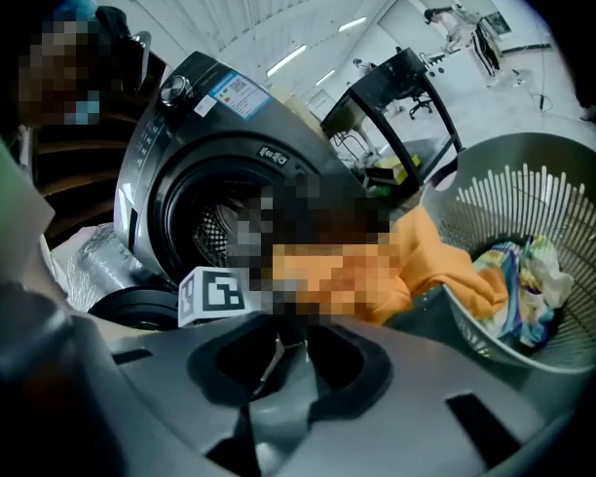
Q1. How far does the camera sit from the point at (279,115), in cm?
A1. Its depth is about 21.6 centimeters.

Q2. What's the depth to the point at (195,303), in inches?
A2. The point at (195,303) sits about 5.1 inches away.

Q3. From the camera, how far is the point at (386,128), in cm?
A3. Maybe 46.3 centimeters.

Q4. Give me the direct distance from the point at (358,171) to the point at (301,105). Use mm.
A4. Roughly 588 millimeters.

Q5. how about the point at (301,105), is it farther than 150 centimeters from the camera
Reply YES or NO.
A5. NO

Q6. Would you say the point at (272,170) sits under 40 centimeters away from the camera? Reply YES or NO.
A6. YES

